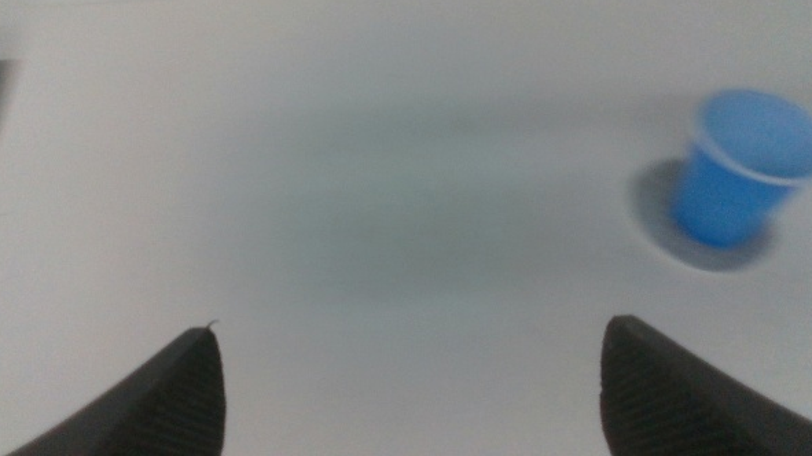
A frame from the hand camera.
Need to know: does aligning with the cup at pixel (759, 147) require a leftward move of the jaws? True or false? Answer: false
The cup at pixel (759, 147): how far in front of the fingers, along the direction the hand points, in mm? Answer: 247 millimeters
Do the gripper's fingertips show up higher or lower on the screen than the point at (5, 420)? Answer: higher
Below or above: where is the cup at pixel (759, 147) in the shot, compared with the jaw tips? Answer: above
